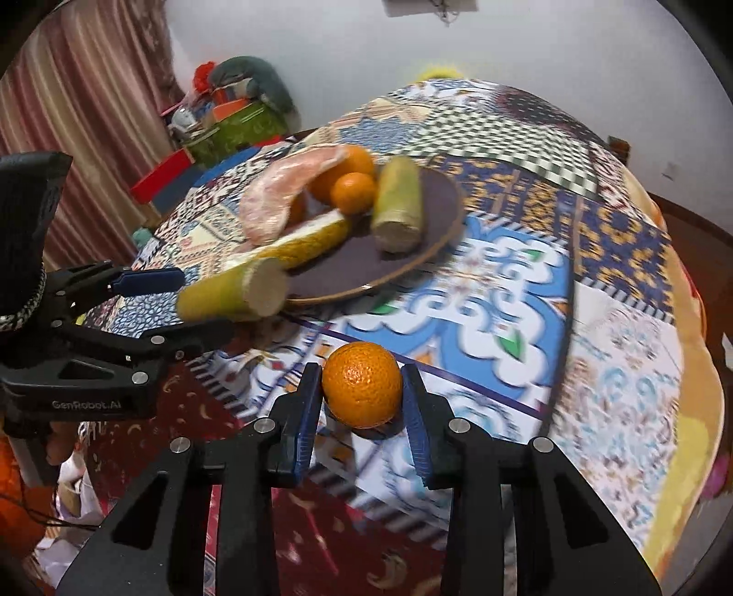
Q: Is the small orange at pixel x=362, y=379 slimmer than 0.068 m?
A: yes
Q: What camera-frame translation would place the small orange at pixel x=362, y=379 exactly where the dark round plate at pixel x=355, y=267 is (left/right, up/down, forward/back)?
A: left 0.004 m; up 0.053 m; forward 0.094 m
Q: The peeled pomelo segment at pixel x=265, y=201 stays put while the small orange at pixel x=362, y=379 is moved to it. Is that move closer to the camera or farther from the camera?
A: farther
